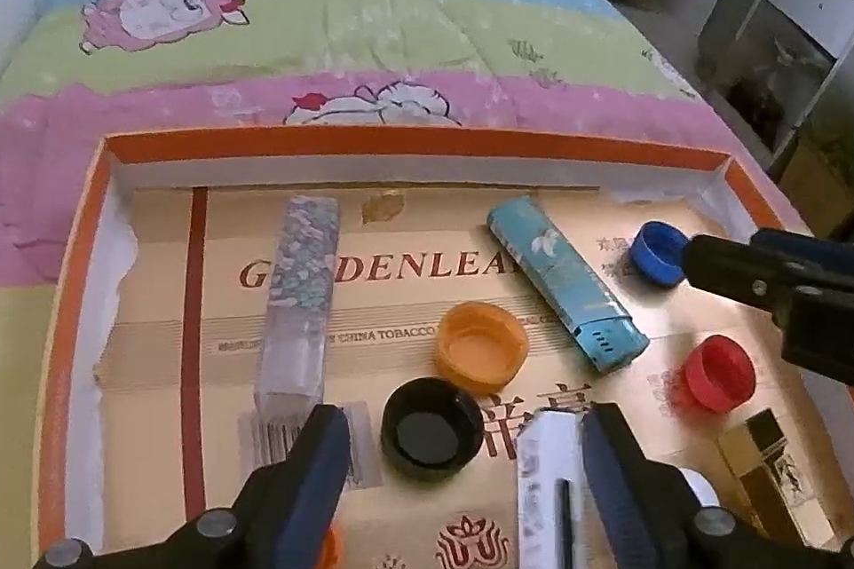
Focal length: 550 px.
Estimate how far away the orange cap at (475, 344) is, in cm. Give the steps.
Real span ≈ 3.0 cm
Edge pixels: (438, 326), (519, 367)
Apparent span = √((519 - 438)² + (367 - 326)²) = 91 px
Depth = focal length · real span / apparent span = 550 · 3.0 / 91 = 18.1 cm
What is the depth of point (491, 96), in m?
0.30
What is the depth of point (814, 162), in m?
1.12
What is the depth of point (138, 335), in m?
0.16
